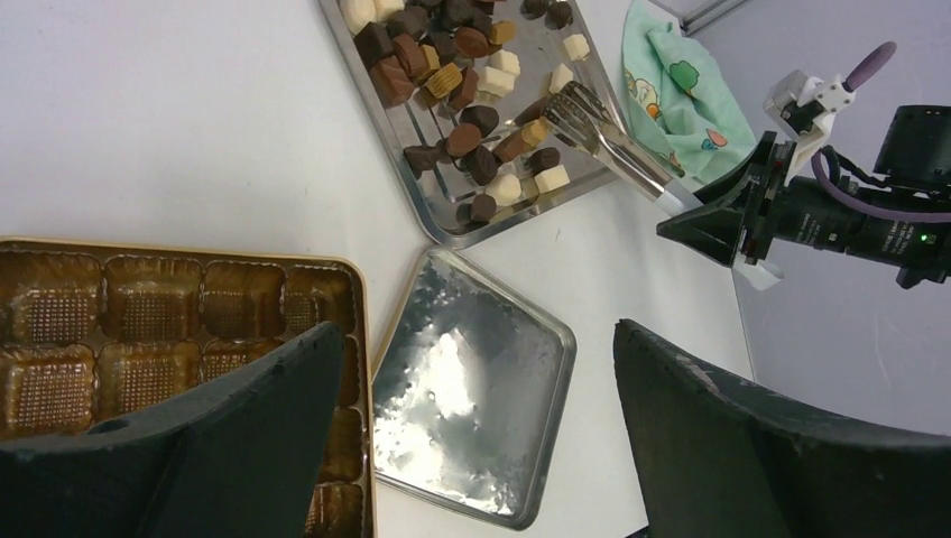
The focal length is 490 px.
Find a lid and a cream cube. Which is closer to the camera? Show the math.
Lid: at (473, 374), depth ≈ 40.1 cm
Cream cube: at (504, 61), depth ≈ 48.4 cm
Depths: 40.1 < 48.4
Closer to the camera: lid
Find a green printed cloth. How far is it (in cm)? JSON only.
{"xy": [688, 123], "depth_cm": 62.8}
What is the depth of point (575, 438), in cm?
45.9
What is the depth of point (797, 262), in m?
0.73
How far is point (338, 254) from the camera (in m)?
0.35
